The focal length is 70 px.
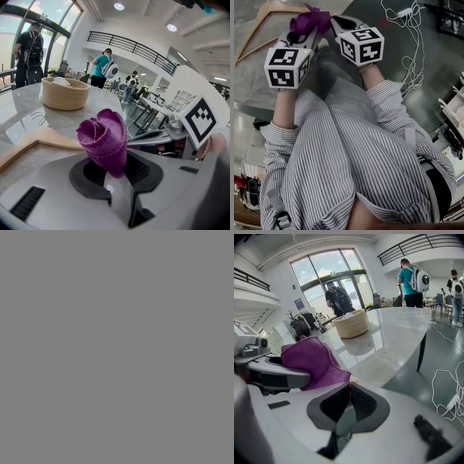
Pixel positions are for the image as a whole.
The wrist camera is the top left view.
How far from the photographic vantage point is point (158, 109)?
109.0cm

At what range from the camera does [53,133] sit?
0.130m

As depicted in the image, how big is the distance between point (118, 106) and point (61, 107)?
1.119 feet

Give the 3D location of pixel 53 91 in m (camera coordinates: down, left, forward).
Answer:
(-0.075, 0.191, 0.160)

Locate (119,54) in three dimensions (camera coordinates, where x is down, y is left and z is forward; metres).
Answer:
(-3.645, -0.292, 3.242)

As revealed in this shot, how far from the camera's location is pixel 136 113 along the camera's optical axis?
2.857m

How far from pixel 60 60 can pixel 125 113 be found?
169.84 inches

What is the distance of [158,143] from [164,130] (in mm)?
56

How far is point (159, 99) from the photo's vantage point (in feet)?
11.614

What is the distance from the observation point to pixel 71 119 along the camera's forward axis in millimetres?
199

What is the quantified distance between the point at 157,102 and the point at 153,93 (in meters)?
0.624

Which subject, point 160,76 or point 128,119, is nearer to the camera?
point 128,119

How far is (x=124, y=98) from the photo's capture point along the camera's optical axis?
3.220 m

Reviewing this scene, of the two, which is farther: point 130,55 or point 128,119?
point 130,55

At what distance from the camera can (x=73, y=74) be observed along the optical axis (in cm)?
305.0

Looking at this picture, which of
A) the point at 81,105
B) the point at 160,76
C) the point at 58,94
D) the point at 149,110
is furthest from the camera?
the point at 160,76

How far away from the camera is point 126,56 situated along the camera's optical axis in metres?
3.267
